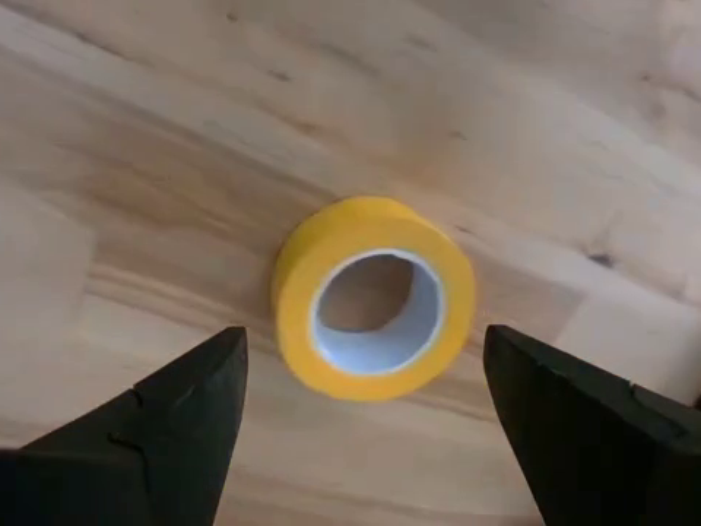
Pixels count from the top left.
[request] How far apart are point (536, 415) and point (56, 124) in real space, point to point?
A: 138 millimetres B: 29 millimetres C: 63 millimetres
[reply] A
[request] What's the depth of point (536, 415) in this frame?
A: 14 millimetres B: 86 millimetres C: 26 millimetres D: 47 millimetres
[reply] B
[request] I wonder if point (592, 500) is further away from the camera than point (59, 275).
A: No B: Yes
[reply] A
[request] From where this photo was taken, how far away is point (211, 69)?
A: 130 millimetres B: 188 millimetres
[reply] A
